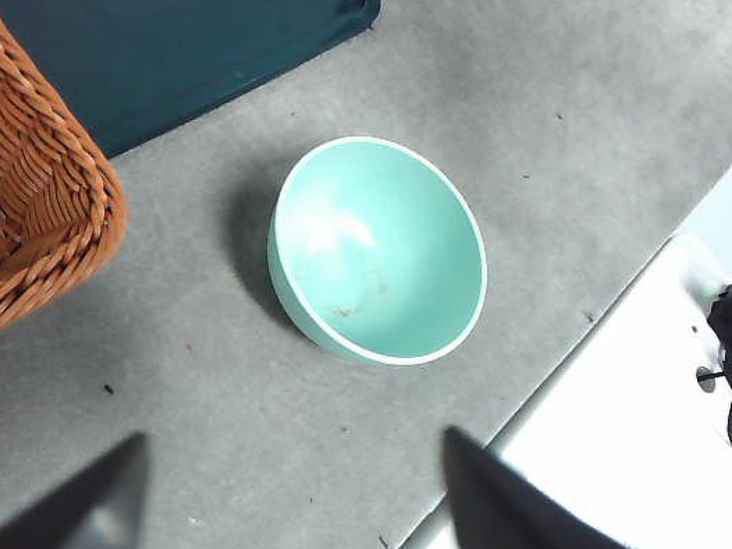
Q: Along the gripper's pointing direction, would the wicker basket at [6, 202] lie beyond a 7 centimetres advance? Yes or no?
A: yes
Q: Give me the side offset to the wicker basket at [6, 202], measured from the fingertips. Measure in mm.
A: Best guess: 132 millimetres to the left.
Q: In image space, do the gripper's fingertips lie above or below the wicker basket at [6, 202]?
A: The gripper's fingertips appear below the wicker basket at [6, 202] in the picture.
